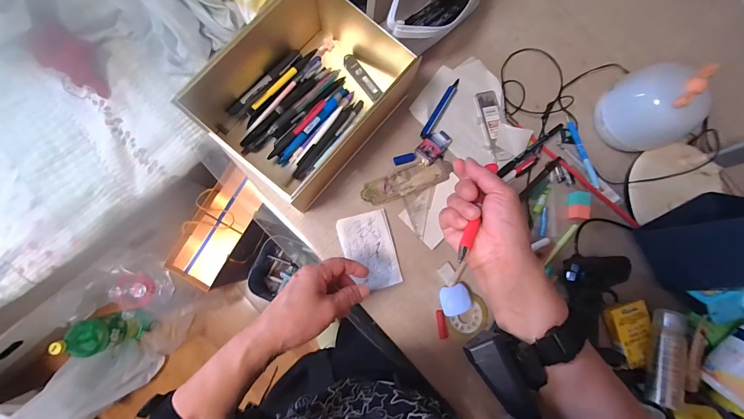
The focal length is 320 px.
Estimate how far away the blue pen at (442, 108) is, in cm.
49.0
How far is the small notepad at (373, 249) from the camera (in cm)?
45.6
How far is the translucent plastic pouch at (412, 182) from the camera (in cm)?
47.1
